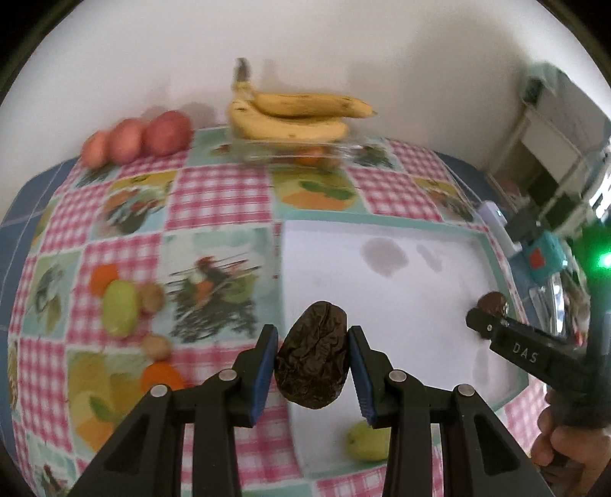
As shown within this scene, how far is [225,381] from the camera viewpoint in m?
0.069

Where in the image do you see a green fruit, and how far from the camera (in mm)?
(365, 442), 133 mm

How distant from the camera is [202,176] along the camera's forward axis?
0.279 meters

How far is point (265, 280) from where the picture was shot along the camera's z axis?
0.734 ft

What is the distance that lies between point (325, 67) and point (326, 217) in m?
0.307

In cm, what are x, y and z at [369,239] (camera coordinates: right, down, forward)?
(6.9, -3.3, 26.2)

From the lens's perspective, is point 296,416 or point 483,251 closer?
point 296,416

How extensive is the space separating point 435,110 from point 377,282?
0.446 metres

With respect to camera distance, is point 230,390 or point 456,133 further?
point 456,133

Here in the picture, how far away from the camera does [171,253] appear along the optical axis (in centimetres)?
21.6

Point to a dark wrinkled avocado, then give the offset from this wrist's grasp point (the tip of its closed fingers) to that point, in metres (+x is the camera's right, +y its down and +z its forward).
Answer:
[312, 367], offset (0.002, 0.007, -0.036)

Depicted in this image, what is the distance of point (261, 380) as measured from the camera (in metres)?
0.074

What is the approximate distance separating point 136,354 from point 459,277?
37.6 centimetres

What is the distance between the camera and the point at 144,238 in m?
0.217

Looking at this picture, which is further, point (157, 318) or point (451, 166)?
point (451, 166)

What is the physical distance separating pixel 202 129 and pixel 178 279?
0.316m

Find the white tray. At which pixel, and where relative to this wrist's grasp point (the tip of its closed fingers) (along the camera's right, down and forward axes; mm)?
[382, 290], offset (76, -12, 103)

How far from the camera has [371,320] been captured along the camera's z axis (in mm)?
216

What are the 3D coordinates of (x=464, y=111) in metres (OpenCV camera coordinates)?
(0.371, -0.374, 0.373)

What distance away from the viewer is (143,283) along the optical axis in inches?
7.70
